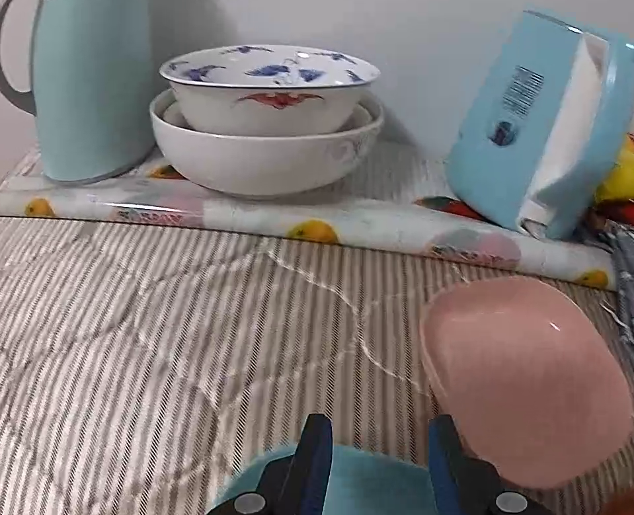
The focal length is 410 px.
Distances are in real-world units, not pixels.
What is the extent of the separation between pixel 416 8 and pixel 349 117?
0.157 m

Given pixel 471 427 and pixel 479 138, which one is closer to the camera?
pixel 471 427

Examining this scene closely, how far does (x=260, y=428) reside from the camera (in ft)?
0.681

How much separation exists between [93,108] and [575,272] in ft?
1.461

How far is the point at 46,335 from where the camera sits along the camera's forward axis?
234 millimetres

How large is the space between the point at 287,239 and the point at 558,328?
0.715 ft

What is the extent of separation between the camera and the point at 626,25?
1.028 ft

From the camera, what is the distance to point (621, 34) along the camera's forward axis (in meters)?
0.322

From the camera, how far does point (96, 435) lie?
0.192 m

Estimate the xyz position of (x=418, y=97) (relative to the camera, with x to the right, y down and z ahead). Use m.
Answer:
(0.107, -0.184, 0.424)

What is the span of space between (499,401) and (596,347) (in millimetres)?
89

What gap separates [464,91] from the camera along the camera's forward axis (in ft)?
1.348

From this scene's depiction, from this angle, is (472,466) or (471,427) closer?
(472,466)

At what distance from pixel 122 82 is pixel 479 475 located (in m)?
0.380

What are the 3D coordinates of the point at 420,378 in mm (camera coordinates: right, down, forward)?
(64, 74, 237)

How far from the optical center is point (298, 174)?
28.5cm

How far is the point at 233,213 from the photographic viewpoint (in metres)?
0.300

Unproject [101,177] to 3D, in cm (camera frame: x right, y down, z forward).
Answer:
(-20.7, -8.3, 34.7)

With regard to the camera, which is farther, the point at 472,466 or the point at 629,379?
the point at 629,379

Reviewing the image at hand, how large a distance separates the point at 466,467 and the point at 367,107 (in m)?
0.324

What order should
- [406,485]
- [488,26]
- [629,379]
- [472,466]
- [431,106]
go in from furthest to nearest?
[431,106]
[488,26]
[629,379]
[406,485]
[472,466]

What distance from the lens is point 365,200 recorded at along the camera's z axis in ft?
1.119

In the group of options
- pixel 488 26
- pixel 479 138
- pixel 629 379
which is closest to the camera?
pixel 629 379
